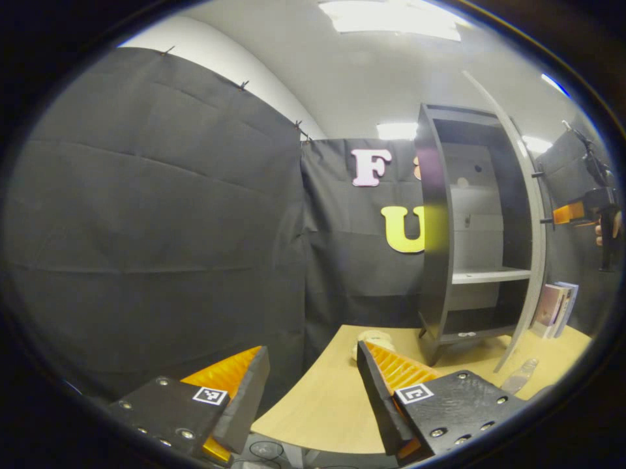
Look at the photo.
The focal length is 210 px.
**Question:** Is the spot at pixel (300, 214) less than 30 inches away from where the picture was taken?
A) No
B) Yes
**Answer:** A)

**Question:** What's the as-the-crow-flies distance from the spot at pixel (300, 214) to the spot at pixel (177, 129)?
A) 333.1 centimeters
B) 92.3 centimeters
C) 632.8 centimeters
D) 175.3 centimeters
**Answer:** B)

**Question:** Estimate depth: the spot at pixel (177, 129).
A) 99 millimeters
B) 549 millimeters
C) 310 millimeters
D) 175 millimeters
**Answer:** B)

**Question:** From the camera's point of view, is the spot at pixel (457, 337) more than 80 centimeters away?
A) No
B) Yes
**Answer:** A)

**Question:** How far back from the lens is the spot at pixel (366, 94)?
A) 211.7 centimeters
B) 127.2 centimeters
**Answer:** A)

